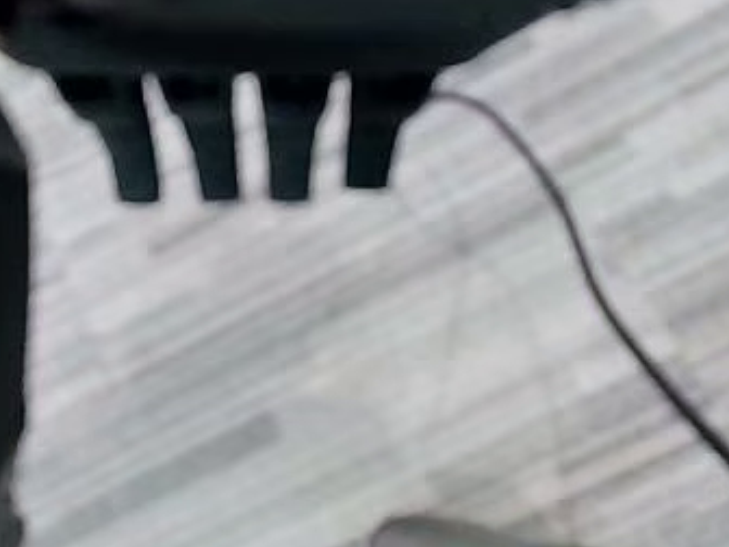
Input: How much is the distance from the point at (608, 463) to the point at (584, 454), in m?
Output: About 0.020 m.
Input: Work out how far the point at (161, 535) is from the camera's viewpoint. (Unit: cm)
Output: About 64.4 cm.
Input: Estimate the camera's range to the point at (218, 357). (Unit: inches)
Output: About 25.9 in.
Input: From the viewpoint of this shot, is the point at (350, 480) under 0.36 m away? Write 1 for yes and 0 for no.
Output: 0
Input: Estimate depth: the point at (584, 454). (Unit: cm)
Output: About 62.2 cm.
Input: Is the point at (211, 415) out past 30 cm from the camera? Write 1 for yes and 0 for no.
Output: 1
